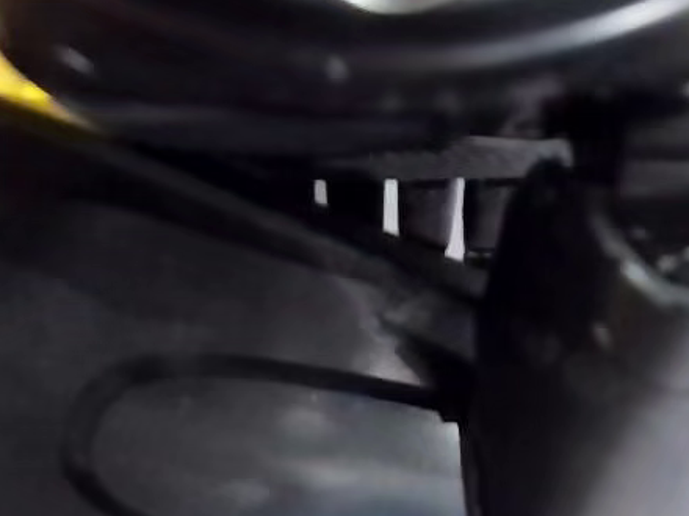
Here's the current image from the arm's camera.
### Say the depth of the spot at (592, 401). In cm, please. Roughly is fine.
Roughly 5 cm.

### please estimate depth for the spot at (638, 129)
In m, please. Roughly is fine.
Close to 0.05 m.

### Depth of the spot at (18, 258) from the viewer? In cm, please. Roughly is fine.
The depth is 9 cm.

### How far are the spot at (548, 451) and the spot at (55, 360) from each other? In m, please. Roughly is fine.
Close to 0.08 m.

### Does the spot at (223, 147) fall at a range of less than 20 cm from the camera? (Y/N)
Y

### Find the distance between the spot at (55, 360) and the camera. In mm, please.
I'd say 90 mm.

